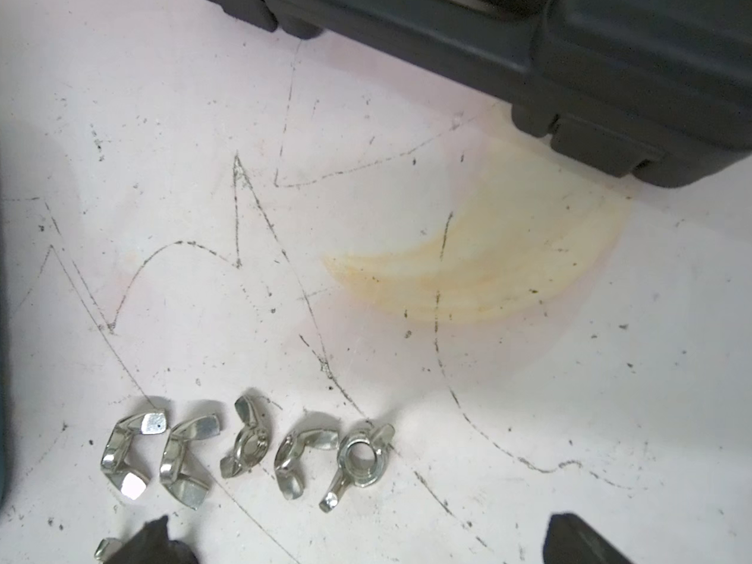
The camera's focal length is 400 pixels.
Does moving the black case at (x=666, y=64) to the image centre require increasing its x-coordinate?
no
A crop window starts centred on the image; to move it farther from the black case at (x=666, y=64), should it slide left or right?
left
